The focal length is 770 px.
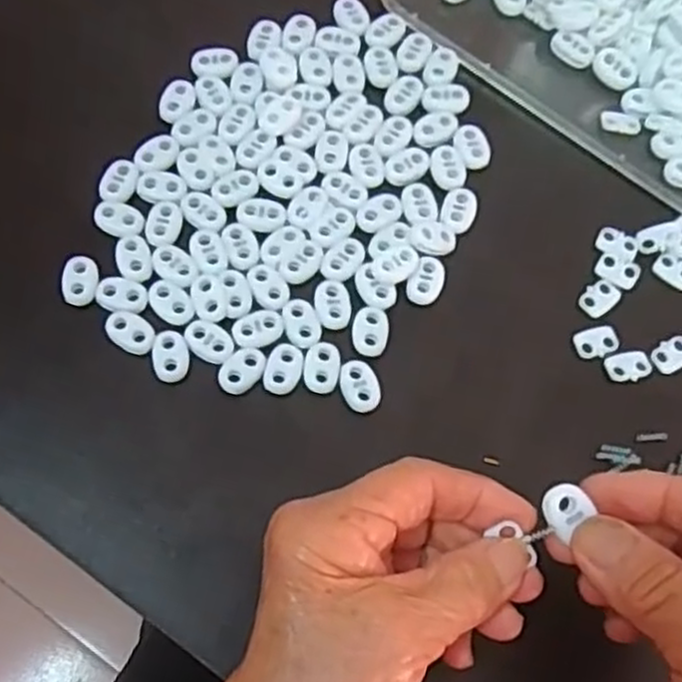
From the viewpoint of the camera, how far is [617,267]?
0.370 m

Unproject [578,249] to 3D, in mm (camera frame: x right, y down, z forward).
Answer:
(107, -40, 373)

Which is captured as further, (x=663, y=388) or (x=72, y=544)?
(x=663, y=388)

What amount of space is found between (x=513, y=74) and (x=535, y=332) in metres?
0.136

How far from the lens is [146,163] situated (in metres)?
0.360

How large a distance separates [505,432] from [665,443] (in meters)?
0.067

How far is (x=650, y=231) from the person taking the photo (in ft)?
1.239

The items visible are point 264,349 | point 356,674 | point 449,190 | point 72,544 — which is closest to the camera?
point 356,674

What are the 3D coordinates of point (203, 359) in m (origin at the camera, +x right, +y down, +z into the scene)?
(-0.059, 0.008, 0.325)

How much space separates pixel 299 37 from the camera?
0.399 m

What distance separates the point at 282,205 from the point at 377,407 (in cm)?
10.3

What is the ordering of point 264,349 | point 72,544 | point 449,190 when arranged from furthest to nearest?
point 449,190, point 264,349, point 72,544

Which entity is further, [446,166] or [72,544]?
[446,166]

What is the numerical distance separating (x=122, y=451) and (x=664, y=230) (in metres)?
0.263

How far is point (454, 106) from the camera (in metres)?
0.394

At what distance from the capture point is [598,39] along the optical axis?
41.1cm

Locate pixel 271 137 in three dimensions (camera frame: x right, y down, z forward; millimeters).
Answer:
(-34, -94, 374)

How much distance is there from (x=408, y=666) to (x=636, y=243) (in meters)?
0.240

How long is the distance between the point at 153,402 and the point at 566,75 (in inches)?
10.15

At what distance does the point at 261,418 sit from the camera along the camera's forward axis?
1.053ft

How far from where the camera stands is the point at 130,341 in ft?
1.059

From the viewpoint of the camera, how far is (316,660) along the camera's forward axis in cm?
21.0
